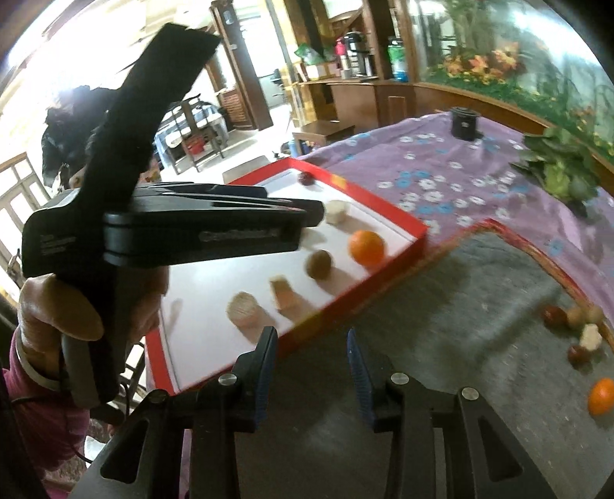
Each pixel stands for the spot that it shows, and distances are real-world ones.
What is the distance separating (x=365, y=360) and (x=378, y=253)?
0.12m

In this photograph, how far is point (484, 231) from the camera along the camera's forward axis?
0.20m

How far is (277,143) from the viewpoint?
8.765ft

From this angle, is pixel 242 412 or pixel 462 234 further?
pixel 462 234

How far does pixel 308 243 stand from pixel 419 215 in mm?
131

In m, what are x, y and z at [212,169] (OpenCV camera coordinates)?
(-1.147, -0.998, 2.652)

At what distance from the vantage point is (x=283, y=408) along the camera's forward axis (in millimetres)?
138

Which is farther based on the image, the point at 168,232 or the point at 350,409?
the point at 350,409

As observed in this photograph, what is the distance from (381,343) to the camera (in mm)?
157

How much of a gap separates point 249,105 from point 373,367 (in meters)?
3.88

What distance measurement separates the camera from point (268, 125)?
3393mm

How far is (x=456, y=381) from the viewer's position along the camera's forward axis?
12.2cm

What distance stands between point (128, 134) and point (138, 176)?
16mm

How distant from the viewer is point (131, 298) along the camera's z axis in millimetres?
76

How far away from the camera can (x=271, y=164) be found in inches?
14.13

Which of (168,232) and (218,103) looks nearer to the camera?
(168,232)

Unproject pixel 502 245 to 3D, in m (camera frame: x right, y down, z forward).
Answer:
(0.196, -0.011, 0.181)

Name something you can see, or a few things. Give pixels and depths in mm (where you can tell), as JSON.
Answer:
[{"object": "grey mat", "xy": [442, 308], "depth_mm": 164}, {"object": "pale chunk", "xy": [590, 335]}]
